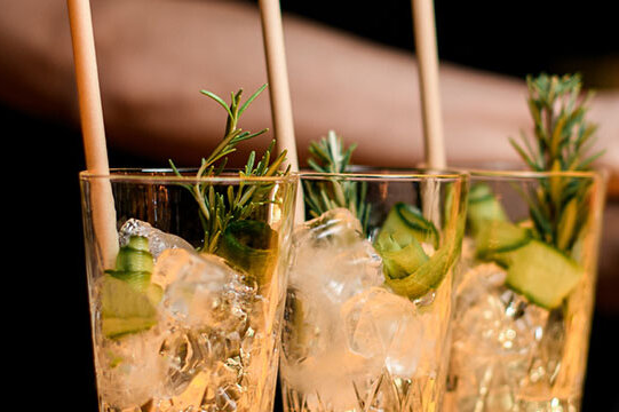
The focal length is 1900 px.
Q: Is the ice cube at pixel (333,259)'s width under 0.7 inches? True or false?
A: false
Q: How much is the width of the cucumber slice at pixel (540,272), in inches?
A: 1.0 inches
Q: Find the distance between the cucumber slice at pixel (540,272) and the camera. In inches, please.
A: 32.4 inches
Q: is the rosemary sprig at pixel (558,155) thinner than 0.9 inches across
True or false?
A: false
